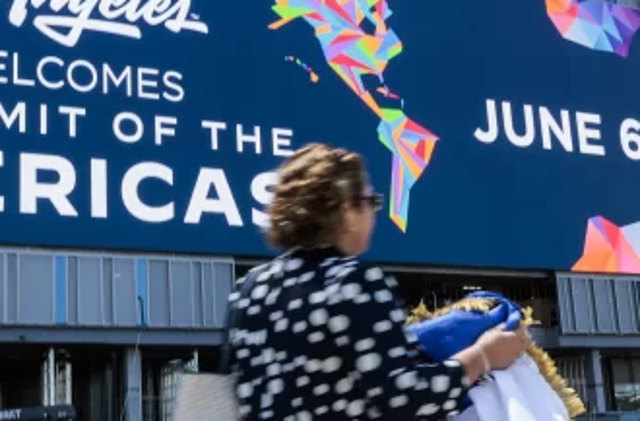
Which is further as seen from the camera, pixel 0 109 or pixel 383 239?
pixel 383 239

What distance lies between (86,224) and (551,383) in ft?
110

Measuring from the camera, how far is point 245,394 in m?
2.70

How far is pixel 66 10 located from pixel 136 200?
7.65 meters

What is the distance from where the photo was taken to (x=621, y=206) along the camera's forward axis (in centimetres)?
4910

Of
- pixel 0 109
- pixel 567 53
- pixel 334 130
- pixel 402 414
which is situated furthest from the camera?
pixel 567 53

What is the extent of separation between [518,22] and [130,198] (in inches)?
839

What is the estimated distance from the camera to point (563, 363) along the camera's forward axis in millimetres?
50085

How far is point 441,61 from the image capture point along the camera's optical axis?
147 ft

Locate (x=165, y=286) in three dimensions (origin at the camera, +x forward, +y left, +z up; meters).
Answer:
(37.13, 5.84, -2.86)

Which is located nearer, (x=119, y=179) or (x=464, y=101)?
(x=119, y=179)

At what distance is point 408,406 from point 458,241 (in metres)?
41.1

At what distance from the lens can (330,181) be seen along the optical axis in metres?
2.77

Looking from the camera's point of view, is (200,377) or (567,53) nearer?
(200,377)

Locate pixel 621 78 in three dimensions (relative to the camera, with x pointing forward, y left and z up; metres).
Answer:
(51.10, -14.43, 6.31)

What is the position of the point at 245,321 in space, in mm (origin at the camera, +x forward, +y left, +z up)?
(2763, 209, -310)

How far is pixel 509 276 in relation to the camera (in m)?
46.7

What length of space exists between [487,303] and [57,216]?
33401 mm

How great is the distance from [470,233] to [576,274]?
22.0ft

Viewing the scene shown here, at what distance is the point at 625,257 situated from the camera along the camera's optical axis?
4905 centimetres

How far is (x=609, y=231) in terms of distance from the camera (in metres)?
48.5

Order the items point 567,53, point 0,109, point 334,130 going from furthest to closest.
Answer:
point 567,53 > point 334,130 > point 0,109

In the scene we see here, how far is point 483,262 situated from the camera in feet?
144
